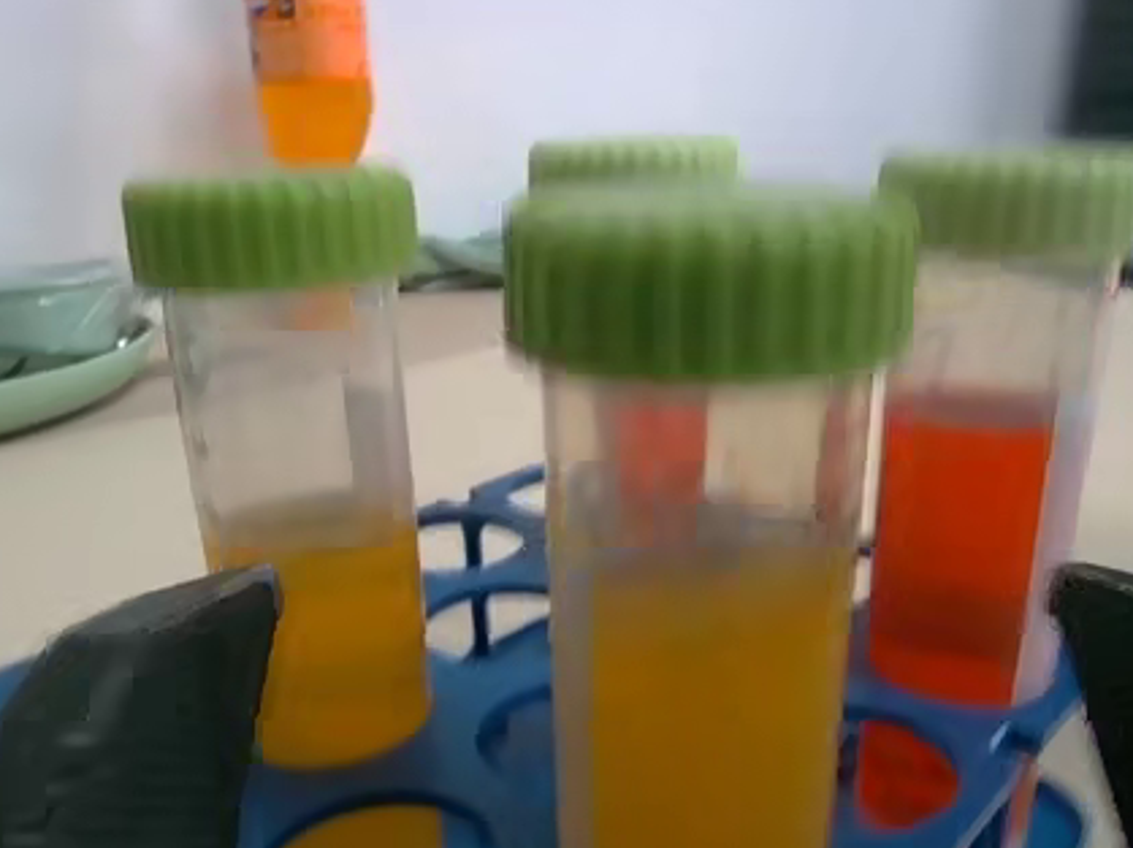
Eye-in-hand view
The camera sees the green cap at (x=275, y=231) at a depth of 11.7 cm.
Edge to edge, the green cap at (x=275, y=231) spans 1.3 cm.
In real life, the green cap at (x=275, y=231) is about 3.3 cm long.
